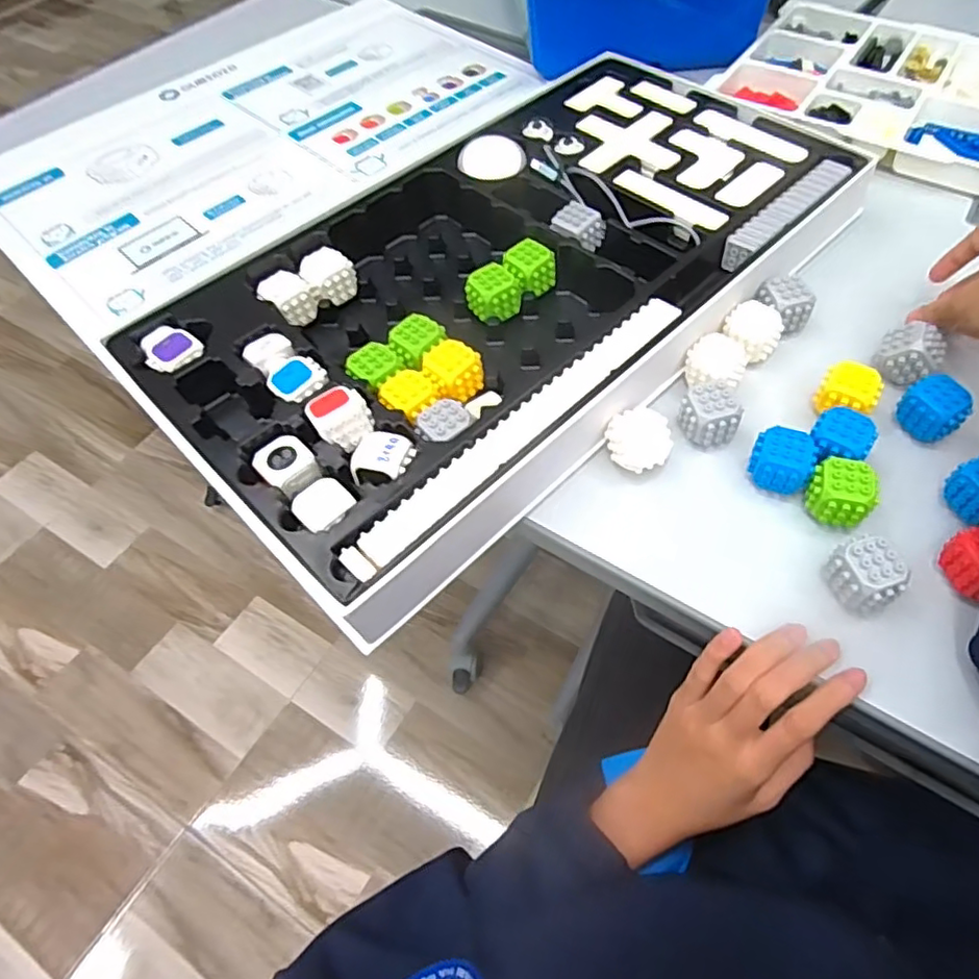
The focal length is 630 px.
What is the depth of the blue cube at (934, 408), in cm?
42.5
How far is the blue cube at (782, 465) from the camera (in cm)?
40.6
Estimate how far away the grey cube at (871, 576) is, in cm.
36.2
